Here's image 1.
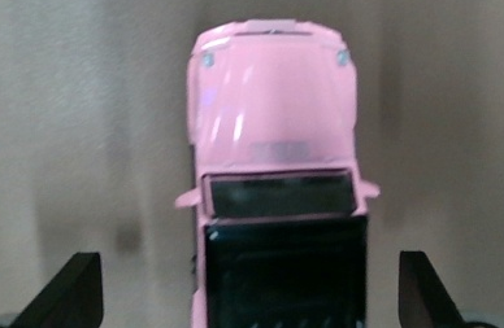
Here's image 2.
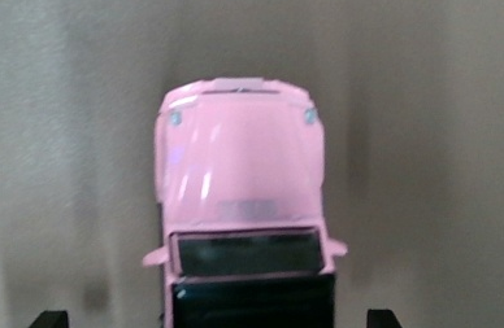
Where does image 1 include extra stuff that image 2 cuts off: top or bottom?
Bottom.
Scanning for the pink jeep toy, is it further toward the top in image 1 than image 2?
Yes.
